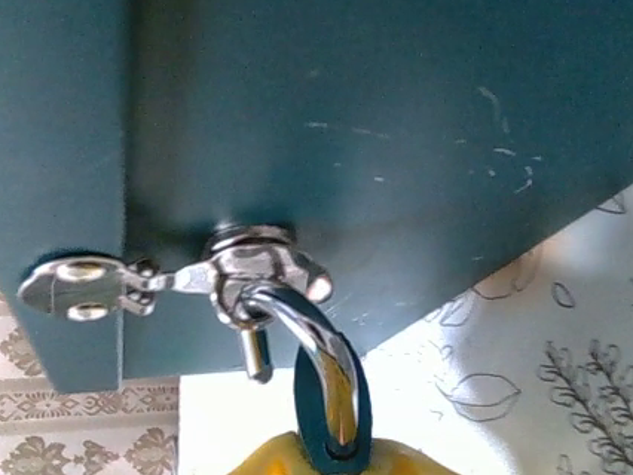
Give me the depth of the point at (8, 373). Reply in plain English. In this image, the depth of the point at (8, 373) is roughly 66.0 centimetres.
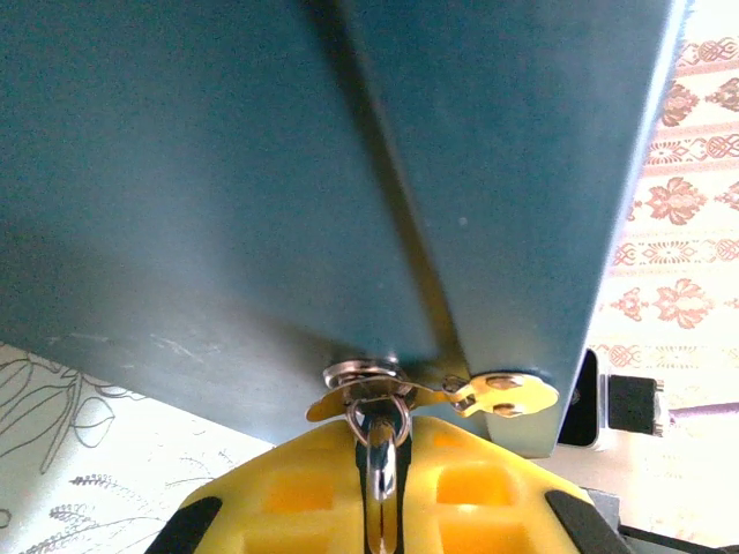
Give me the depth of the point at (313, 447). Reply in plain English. In this image, the depth of the point at (313, 447) is roughly 7.8 centimetres.
